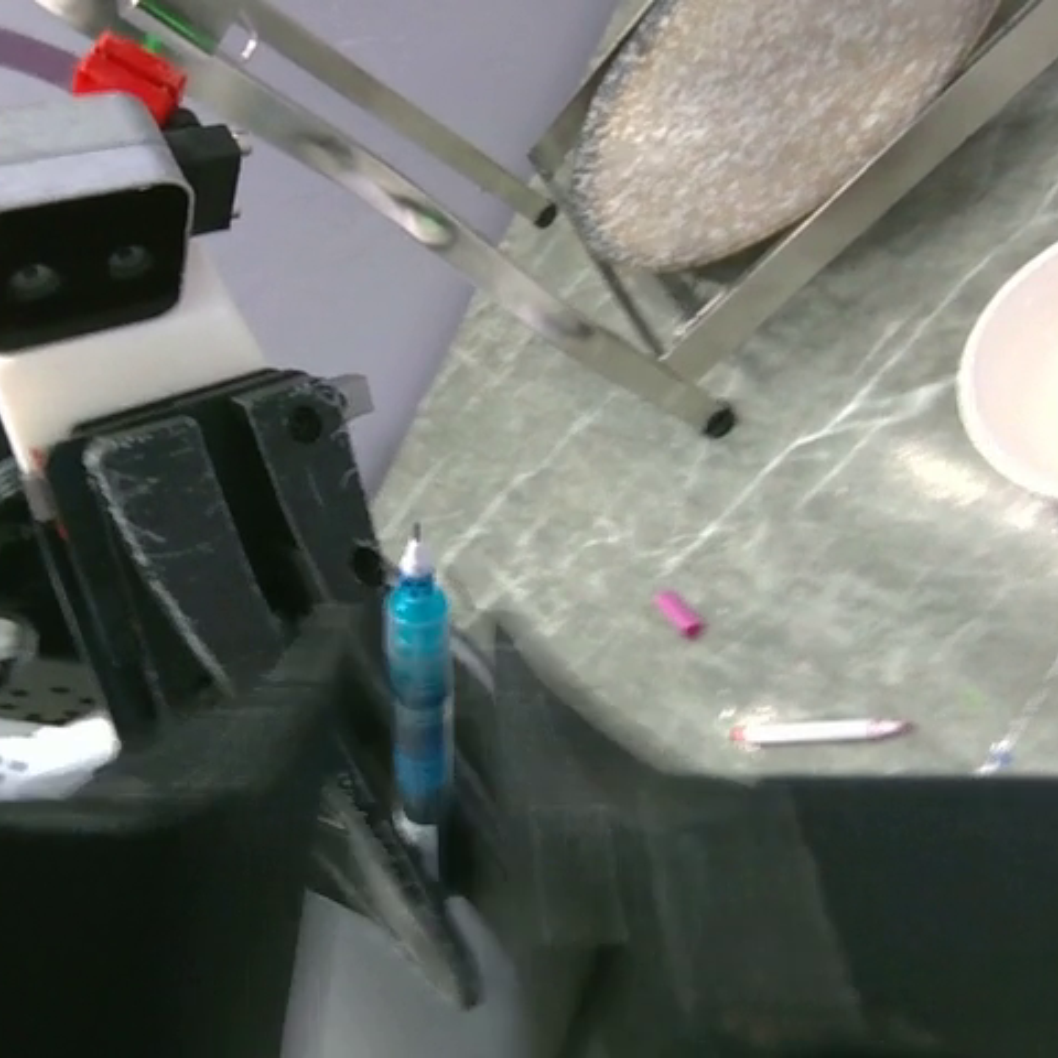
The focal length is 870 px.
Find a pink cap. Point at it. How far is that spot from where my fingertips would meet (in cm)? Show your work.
Where the fingertips would meet: at (410, 631), depth ≈ 14.9 cm
Pink cap: at (675, 613), depth ≈ 49.6 cm
Forward = object depth − fingertip depth = 49.6 − 14.9 = 34.7 cm
Right of the fingertips ≈ 13.9 cm
Down from the fingertips ≈ 3.3 cm
Straight-line distance = √(forward² + right² + down²) = √(34.7² + 13.9² + 3.3²) = 37.5 cm
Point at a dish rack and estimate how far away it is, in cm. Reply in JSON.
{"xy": [602, 329], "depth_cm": 43.8}
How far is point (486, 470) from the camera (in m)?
0.665
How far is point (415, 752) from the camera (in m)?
0.139
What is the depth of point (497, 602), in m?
0.617
